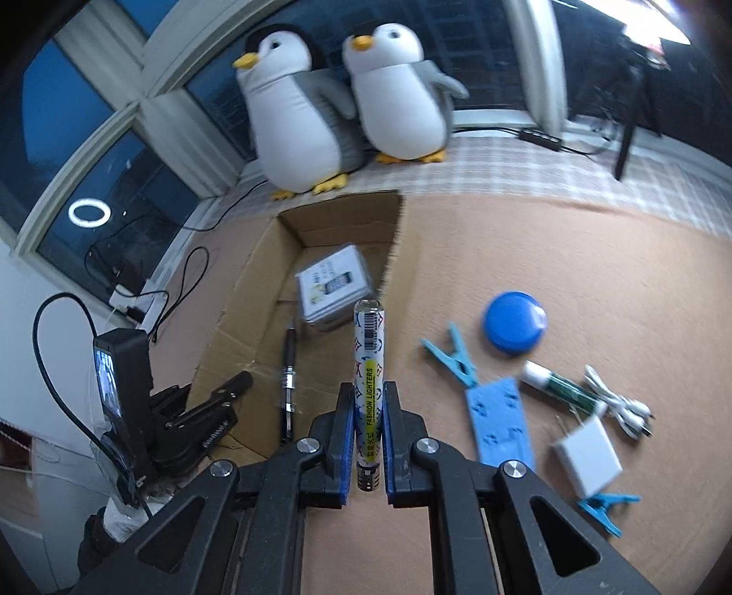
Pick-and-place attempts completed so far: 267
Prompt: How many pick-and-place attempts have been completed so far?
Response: 267 attempts

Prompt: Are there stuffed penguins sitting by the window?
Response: Yes, two plush penguins are sitting by the window.

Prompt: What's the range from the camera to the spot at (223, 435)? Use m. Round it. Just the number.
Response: 0.19

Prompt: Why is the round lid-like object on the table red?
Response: It's blue, not red.

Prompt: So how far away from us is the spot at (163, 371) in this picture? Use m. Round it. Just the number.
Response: 0.37

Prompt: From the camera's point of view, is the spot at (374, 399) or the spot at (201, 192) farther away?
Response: spot at (201, 192)

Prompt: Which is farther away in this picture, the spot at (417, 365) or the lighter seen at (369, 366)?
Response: spot at (417, 365)

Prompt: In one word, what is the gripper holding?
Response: Lighter

